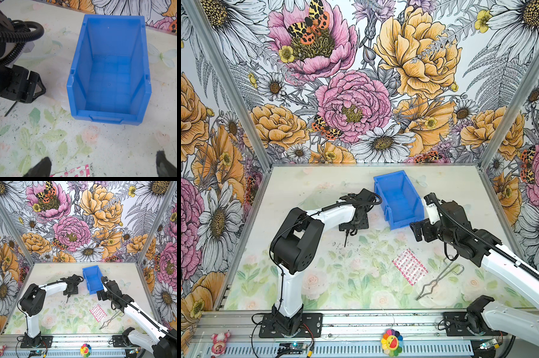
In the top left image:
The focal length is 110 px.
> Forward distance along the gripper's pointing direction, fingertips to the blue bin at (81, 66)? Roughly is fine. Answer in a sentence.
The axial distance from the jaws to the blue bin at (81, 66) is 19 centimeters.
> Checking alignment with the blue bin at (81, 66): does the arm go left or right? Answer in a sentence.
To reach the blue bin at (81, 66), the hand has to go left.
